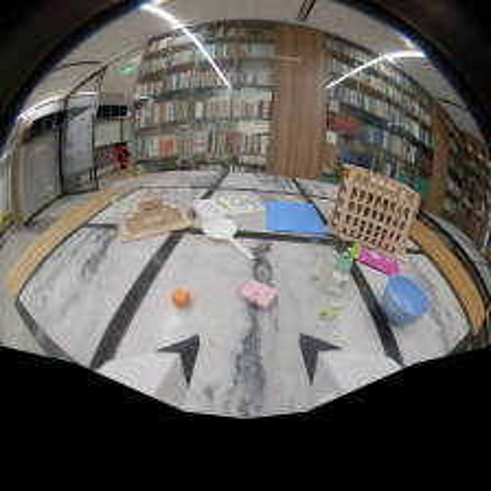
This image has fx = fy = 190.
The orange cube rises 3cm from the table.
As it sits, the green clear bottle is 5cm tall.
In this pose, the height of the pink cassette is 2cm.
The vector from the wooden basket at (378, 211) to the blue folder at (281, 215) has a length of 40cm.
